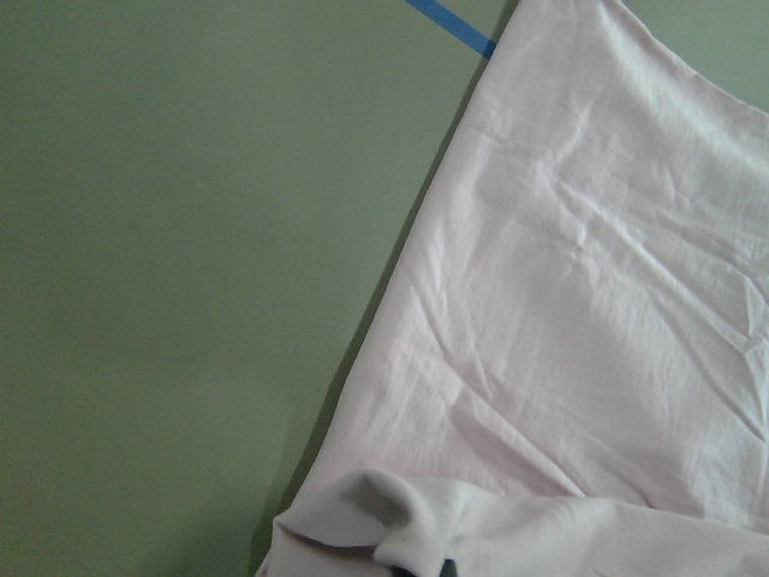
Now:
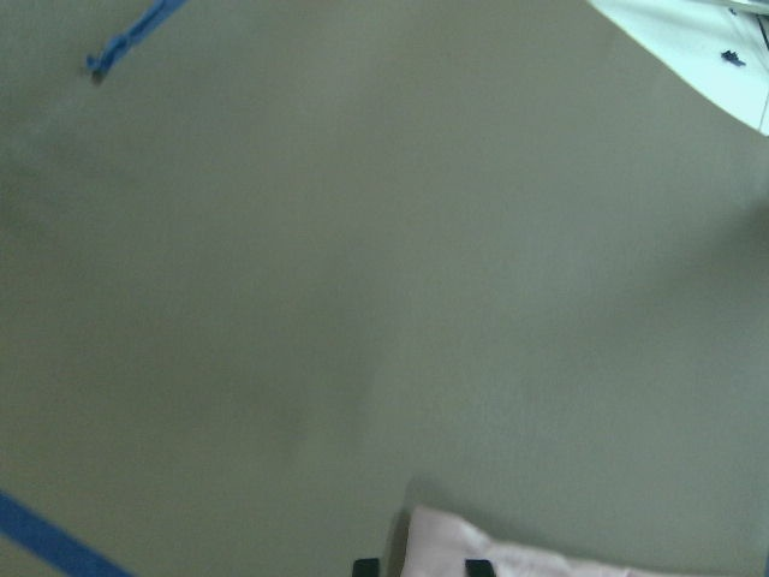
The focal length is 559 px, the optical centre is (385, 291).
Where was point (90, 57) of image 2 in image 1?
out of view
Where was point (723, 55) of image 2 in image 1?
out of view
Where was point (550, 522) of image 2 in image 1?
out of view
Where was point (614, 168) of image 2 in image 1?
out of view
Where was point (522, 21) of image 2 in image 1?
out of view
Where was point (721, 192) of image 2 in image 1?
out of view
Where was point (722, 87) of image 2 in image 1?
out of view
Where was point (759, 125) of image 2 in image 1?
out of view
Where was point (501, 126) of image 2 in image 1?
out of view
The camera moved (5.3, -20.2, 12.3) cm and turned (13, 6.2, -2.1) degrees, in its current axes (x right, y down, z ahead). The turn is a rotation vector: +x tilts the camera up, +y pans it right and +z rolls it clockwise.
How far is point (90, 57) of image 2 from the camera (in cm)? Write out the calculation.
In image 1: out of view, so can't triangulate
Depth by eye: about 24.7 cm
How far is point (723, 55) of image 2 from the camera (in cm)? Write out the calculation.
In image 1: out of view, so can't triangulate
Depth by eye: about 59.3 cm
